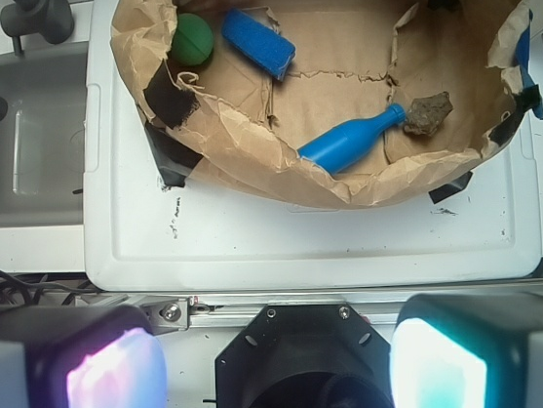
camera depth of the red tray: No red tray in this image
the grey sink seen at (27, 148) depth beyond the point at (185, 297): 8.3cm
